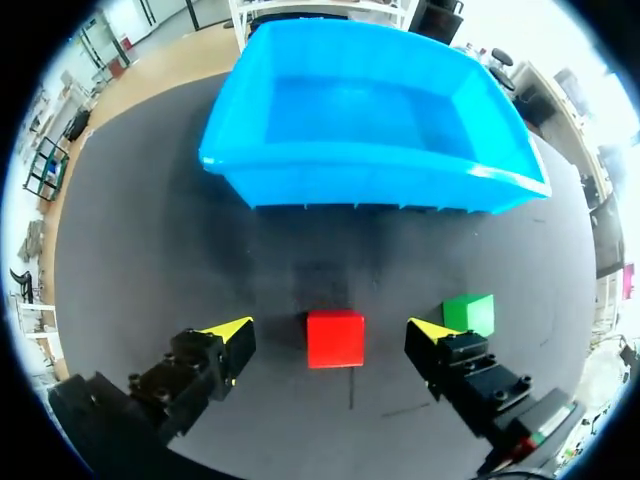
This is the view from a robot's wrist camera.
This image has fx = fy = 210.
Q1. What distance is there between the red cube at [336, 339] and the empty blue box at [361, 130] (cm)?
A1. 15.5 centimetres

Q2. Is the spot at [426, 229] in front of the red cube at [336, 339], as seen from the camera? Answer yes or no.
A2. no

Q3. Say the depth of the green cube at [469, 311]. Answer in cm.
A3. 10.9 centimetres

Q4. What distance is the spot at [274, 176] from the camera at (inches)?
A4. 3.7 inches

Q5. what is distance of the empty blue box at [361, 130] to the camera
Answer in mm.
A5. 155 millimetres

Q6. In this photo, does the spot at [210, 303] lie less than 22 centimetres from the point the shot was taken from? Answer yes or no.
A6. yes

